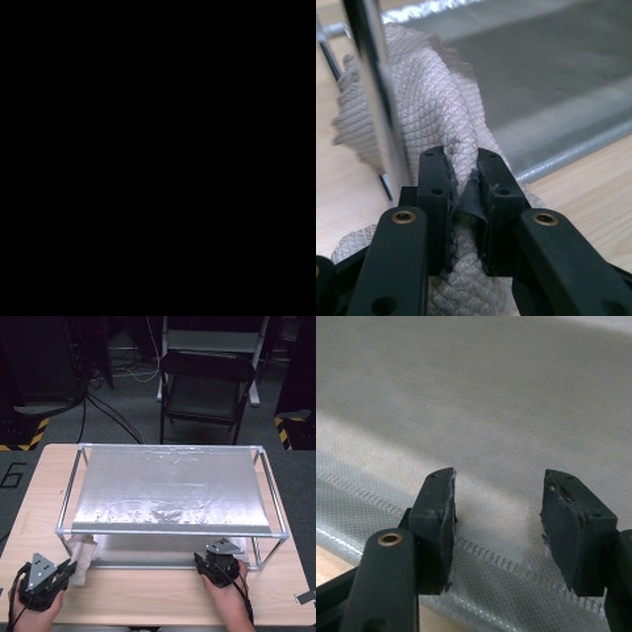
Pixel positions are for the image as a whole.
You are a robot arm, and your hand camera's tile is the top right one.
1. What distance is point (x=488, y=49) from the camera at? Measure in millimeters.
Roughly 316 millimeters.
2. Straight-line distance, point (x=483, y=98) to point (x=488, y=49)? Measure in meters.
My estimate is 0.078 meters.
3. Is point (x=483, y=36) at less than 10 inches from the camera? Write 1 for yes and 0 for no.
0
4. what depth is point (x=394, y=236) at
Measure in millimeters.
Point (x=394, y=236) sits about 63 millimeters away.
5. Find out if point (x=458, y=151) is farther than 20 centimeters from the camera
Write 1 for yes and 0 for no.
0
